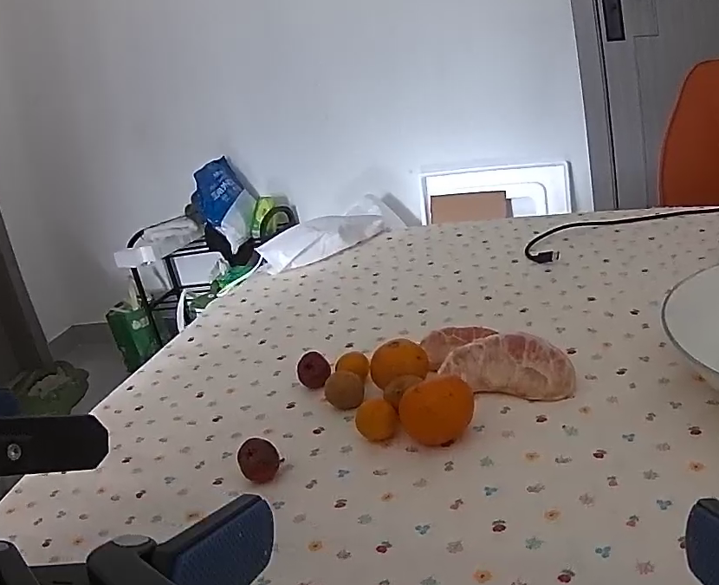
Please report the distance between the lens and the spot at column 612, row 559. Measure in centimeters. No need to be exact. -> 25 centimeters
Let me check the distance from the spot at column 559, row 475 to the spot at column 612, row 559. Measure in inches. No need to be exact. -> 3 inches
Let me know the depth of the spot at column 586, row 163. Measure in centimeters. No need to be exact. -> 186 centimeters
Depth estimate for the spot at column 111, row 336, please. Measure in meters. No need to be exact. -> 2.83 meters
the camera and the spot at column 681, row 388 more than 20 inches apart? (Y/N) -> N
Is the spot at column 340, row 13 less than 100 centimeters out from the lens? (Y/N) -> N
